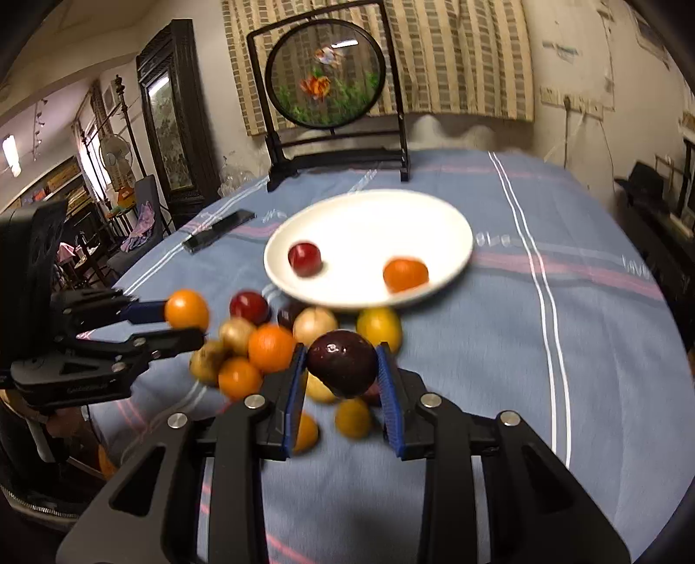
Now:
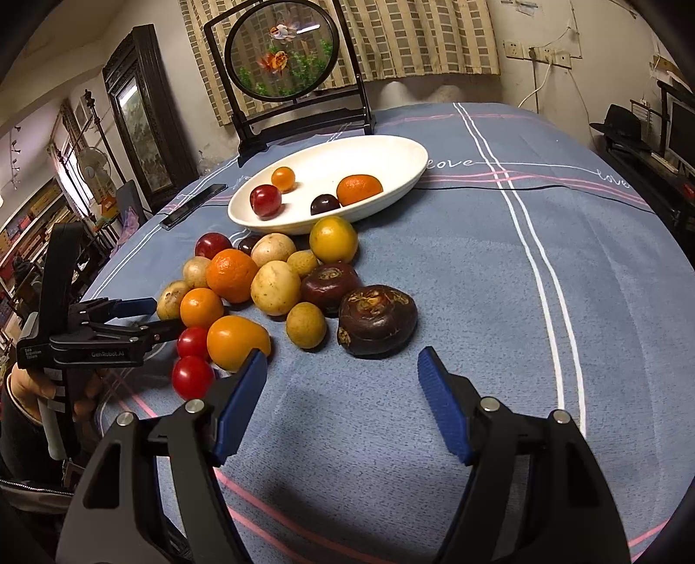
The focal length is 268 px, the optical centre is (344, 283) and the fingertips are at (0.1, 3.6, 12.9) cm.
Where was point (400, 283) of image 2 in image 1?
[439, 384]
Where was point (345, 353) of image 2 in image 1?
[387, 446]
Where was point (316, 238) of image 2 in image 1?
[365, 329]
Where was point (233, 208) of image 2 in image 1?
[269, 260]
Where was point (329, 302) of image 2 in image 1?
[374, 397]
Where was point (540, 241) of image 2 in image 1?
[560, 345]
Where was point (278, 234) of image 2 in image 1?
[323, 310]
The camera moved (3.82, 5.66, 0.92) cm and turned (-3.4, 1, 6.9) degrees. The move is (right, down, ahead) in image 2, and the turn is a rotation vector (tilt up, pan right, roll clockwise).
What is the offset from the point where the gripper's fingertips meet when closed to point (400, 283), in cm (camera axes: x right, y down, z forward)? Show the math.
In image 1: (439, 384)
Lens distortion: too large to triangulate
Depth by eye ≈ 18.3 cm
Right of the camera = (x - centre x) × depth / focal length = (400 - 344) × 18.3 / 268 = 3.8 cm
Down from the camera = (y - centre y) × depth / focal length = (283 - 283) × 18.3 / 268 = 0.0 cm
From the fingertips = (right, down, depth) - fingertips = (3.8, 0.0, 18.3) - (0.1, 3.6, 12.9) = (3.7, -3.6, 5.4) cm
Would closing now pinch that exact spot? no
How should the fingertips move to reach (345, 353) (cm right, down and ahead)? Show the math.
In image 1: (387, 446)
Lens distortion: too large to triangulate
Depth by eye ≈ 15.5 cm
Right of the camera ≈ 0.1 cm
Down from the camera ≈ 4.2 cm
From the fingertips = (right, down, depth) - fingertips = (0.1, 4.2, 15.5) - (0.1, 3.6, 12.9) = (0.0, 0.6, 2.6) cm
Would closing now pinch that exact spot? no
